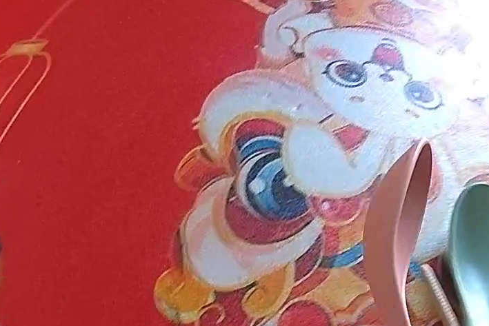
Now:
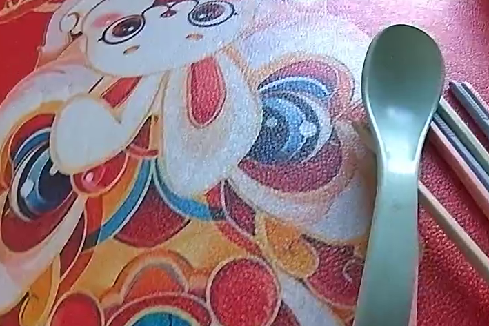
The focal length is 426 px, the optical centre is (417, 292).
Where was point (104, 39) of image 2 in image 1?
[328, 74]
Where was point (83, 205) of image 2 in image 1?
[320, 228]
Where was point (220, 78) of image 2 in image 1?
[437, 165]
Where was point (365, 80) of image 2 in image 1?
out of view
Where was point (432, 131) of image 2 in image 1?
out of view
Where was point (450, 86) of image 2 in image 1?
out of view
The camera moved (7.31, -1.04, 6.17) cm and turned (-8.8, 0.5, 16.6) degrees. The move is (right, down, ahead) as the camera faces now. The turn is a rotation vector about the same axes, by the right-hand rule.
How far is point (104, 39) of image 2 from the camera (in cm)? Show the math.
Same point in image 1: (328, 74)
Lens distortion: too large to triangulate
Estimated depth ≈ 15.5 cm
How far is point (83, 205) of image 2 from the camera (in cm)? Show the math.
Same point in image 1: (320, 228)
Lens distortion: too large to triangulate
Estimated depth ≈ 12.6 cm
